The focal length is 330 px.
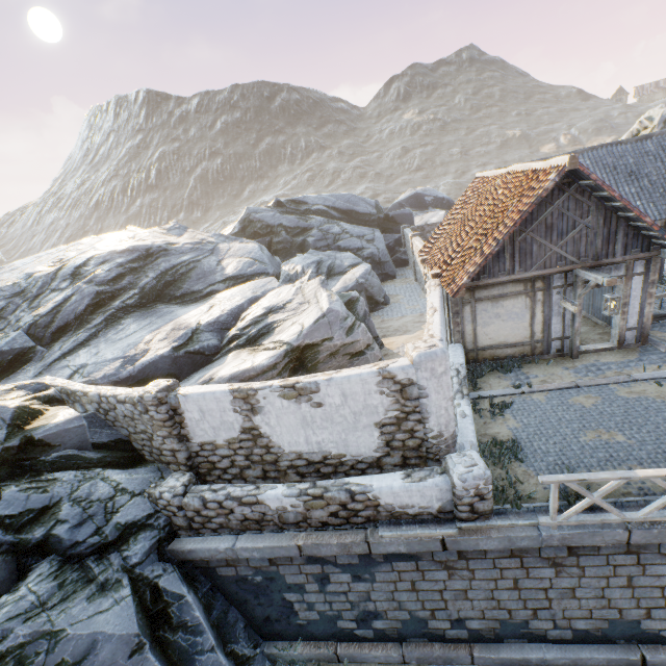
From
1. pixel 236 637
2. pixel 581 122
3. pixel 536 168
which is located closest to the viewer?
pixel 236 637

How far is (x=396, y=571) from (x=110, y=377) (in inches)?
393

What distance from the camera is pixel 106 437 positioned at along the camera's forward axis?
28.2 feet

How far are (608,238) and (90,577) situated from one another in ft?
48.2

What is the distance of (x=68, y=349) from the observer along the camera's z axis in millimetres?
12641

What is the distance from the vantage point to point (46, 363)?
1209 centimetres

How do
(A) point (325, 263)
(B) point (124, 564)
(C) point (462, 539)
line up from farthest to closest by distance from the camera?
(A) point (325, 263) → (B) point (124, 564) → (C) point (462, 539)

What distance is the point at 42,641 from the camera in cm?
534

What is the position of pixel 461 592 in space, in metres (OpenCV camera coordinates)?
(2.63, 5.32, 6.82)

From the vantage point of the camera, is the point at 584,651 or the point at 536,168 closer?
the point at 584,651

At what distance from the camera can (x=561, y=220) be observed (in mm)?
9281

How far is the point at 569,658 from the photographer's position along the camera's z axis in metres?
6.57

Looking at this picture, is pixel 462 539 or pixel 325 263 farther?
pixel 325 263

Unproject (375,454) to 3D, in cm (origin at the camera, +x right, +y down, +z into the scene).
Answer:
(93, 268, 736)

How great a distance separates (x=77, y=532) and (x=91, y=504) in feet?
2.03

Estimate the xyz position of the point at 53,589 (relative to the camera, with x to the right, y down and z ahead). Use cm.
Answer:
(-496, 455, 591)

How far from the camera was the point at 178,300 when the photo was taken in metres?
16.3

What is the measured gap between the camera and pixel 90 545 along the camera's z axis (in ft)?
21.4

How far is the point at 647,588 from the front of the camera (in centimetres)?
624

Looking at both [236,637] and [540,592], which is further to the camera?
[236,637]

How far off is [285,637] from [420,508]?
4.77m

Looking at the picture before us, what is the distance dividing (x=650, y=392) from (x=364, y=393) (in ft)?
25.8

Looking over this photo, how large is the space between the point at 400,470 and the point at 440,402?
6.51 feet
